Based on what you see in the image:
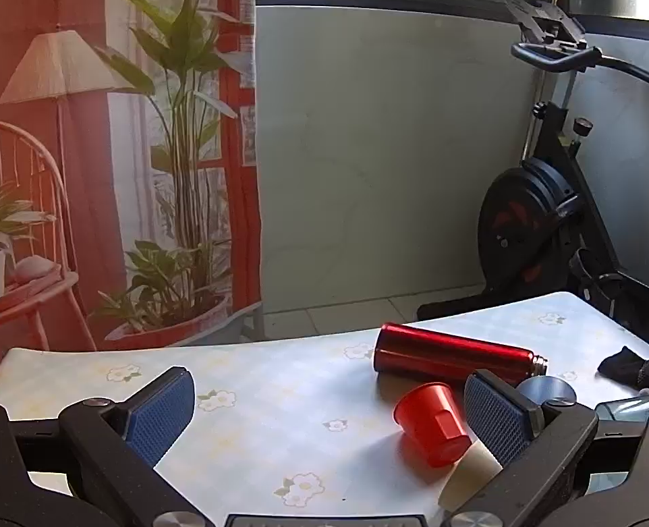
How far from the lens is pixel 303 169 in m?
1.518

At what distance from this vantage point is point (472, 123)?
1.602 meters

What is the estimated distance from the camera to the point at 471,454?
380 millimetres

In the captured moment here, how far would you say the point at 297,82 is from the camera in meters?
1.401

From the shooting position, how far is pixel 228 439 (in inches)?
19.30

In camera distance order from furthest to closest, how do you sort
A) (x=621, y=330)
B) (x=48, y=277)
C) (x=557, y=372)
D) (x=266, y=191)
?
(x=266, y=191)
(x=48, y=277)
(x=621, y=330)
(x=557, y=372)

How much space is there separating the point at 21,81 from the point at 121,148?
0.838 feet

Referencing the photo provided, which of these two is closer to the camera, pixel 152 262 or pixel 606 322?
pixel 606 322

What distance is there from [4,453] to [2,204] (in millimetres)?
870

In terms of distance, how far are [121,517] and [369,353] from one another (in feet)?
1.910

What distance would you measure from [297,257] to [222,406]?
1107 mm

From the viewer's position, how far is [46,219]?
0.842m

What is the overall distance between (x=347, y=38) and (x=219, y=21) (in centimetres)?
50.4

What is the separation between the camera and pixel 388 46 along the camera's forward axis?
142.8cm

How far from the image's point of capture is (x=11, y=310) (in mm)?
818

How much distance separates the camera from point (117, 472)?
7.2 centimetres

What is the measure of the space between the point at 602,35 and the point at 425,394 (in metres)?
1.399

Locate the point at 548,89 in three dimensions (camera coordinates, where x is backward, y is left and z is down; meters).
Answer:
(-1.533, -0.762, -0.591)

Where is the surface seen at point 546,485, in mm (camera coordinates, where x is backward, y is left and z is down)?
(-68, -35, 35)

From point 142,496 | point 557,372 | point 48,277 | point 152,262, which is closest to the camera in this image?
point 142,496

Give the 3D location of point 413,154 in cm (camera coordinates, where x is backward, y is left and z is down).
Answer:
(-159.6, -28.9, -35.3)

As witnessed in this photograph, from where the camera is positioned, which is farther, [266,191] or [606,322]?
[266,191]

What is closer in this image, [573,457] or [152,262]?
[573,457]
